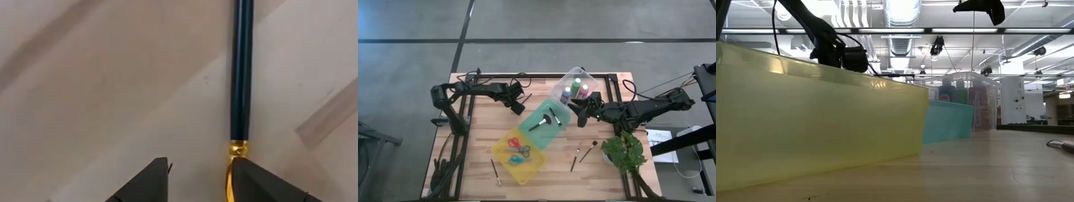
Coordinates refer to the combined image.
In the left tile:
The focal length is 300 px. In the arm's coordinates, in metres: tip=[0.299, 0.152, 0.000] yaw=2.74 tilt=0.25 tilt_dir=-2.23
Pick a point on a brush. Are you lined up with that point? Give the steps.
Brush: at (240, 50)
Where the gripper would land: (196, 156)
Gap right in the picture ≈ 0.017 m
Gap up in the picture ≈ 0.044 m
Picture right, in the arm's axes = (cos(yaw), sin(yaw)) = (cos(2.74), sin(2.74)) = (-0.920, 0.391)
Picture up, in the arm's axes = (-sin(yaw), cos(yaw)) = (-0.391, -0.920)
Move = gap right · picture right + gap up · picture up = 0.017 · (-0.920, 0.391) + 0.044 · (-0.391, -0.920) = (-0.033, -0.034) m
Goal = tip + move = (0.299, 0.152) + (-0.033, -0.034) = (0.266, 0.118) m
Distance to move = √((-0.033)² + (-0.034)²) = 0.047 m
Lined up (within 0.02 m)? 0.047 ≥ 0.02, so no
